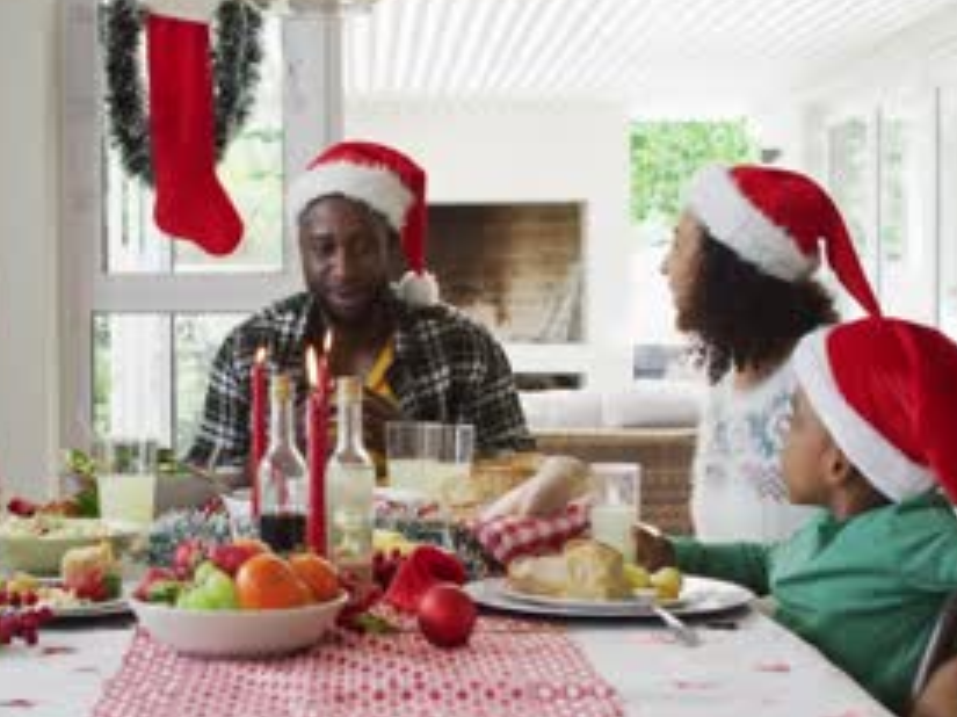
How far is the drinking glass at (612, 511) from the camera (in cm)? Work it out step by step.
Endpoints: (629, 462), (626, 560)
Actual size ≈ 10.8 cm
Size in the image = √((629 − 626)² + (560 − 462)²) = 98 px
Focal length ≈ 1780 px
Depth = focal length × actual size / size in the image = 1780 × 10.8 / 98 = 196.2 cm
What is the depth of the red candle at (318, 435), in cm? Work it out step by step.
Endpoints: (319, 350), (315, 554)
Actual size ≈ 21.4 cm
Size in the image = √((319 − 315)² + (554 − 350)²) = 204 px
Depth = focal length × actual size / size in the image = 1780 × 21.4 / 204 = 186.7 cm
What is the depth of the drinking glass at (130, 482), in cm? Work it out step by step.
Endpoints: (127, 438), (128, 525)
Actual size ≈ 11.0 cm
Size in the image = √((128 − 127)² + (525 − 438)²) = 87 px
Depth = focal length × actual size / size in the image = 1780 × 11.0 / 87 = 225.1 cm
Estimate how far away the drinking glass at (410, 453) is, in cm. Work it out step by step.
Endpoints: (408, 421), (408, 492)
Actual size ≈ 9.3 cm
Size in the image = 492 − 421 = 71 px
Depth = focal length × actual size / size in the image = 1780 × 9.3 / 71 = 233.2 cm
